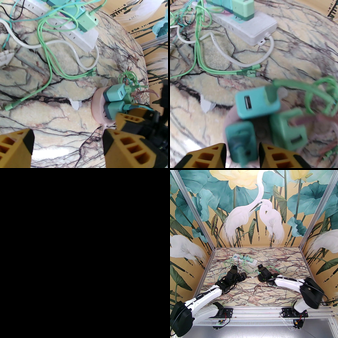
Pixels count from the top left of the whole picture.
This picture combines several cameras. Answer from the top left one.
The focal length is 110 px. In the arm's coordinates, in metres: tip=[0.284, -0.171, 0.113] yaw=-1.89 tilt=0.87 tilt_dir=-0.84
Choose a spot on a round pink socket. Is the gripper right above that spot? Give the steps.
Round pink socket: at (95, 105)
Spot straight below the gripper: (32, 119)
Offset right in the picture ~ 0.140 m
Offset up in the picture ~ 0.028 m
Picture right, in the arm's axes = (cos(yaw), sin(yaw)) = (cos(-1.89), sin(-1.89)) = (-0.314, -0.949)
Picture up, in the arm's axes = (-sin(yaw), cos(yaw)) = (0.949, -0.314)
Move = offset right * picture right + offset up * picture up = 0.140 * (-0.314, -0.949) + 0.028 * (0.949, -0.314) = (-0.017, -0.142) m
Goal = tip + move = (0.284, -0.171) + (-0.017, -0.142) = (0.267, -0.313) m
Length of the move = sqrt((-0.017)**2 + (-0.142)**2) = 0.143 m
Lined up (within 0.02 m)? 0.143 >= 0.02, so no
